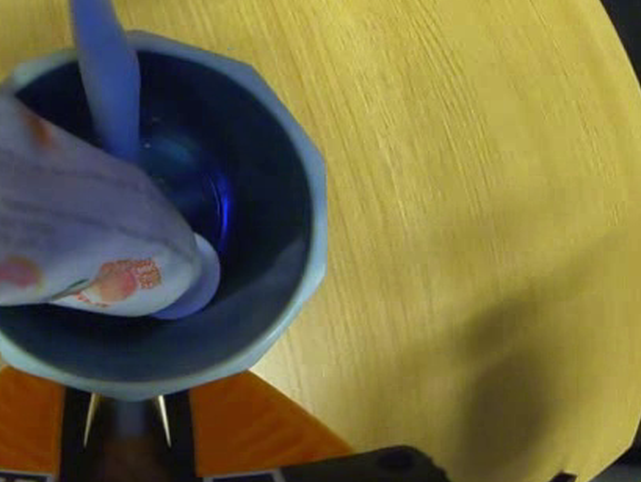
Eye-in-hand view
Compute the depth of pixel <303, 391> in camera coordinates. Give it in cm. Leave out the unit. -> 26.0
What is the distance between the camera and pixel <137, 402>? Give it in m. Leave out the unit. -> 0.103
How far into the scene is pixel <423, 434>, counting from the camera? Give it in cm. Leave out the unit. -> 29.4
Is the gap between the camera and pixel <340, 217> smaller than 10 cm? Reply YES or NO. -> NO
